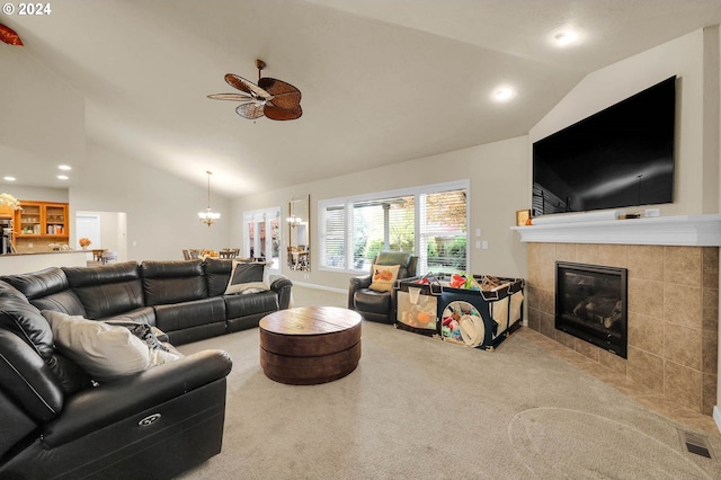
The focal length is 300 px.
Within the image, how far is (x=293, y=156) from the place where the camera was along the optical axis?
20.5 ft

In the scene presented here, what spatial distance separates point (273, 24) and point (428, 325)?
12.2 ft

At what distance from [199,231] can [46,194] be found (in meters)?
3.78

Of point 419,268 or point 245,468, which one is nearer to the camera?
point 245,468

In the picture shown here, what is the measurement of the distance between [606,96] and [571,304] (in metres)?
2.21

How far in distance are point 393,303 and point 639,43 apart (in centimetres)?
358

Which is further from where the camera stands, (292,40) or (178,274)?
(178,274)

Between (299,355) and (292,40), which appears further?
(292,40)

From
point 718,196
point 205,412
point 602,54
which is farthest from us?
point 602,54

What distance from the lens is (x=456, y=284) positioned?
3.73 m

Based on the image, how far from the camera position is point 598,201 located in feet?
9.88

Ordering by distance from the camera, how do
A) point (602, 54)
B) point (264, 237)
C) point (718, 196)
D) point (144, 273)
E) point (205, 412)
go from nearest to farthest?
1. point (205, 412)
2. point (718, 196)
3. point (602, 54)
4. point (144, 273)
5. point (264, 237)

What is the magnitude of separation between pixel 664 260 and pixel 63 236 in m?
11.8

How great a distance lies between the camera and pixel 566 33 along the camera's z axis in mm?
2488

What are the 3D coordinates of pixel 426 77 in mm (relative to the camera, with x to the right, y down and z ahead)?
(738, -1822, 3369)

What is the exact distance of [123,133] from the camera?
713 centimetres

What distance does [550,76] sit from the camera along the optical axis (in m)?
3.12

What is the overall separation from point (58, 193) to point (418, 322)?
1034 cm

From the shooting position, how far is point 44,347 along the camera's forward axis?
133 cm

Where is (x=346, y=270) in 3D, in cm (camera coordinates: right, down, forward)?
(-32, 69, 675)

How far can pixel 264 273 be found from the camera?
14.7 ft

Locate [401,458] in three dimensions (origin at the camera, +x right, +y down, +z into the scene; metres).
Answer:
(0.23, 1.24, 1.72)

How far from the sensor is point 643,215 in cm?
261
